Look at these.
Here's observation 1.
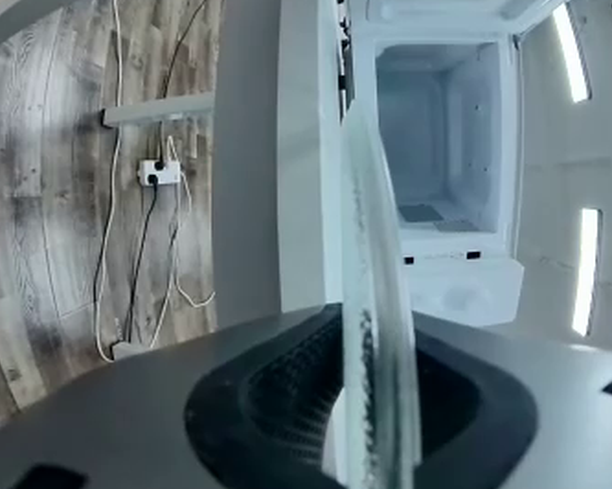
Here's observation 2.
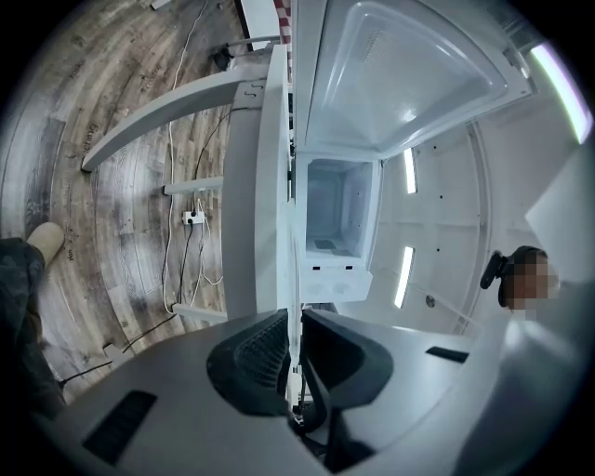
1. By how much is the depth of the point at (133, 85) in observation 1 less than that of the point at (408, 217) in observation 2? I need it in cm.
205.2 centimeters
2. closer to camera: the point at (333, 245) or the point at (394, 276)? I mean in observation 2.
The point at (333, 245)
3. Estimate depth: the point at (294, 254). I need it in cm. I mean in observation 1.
12.8 centimeters
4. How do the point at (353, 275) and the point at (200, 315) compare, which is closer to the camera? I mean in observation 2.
The point at (353, 275)
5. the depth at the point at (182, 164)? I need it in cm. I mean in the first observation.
110.0 centimeters
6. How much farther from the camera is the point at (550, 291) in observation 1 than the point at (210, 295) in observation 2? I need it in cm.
178.4 centimeters
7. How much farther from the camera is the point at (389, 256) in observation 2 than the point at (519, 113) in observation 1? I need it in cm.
318.7 centimeters
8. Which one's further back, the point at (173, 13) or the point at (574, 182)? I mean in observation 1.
The point at (574, 182)
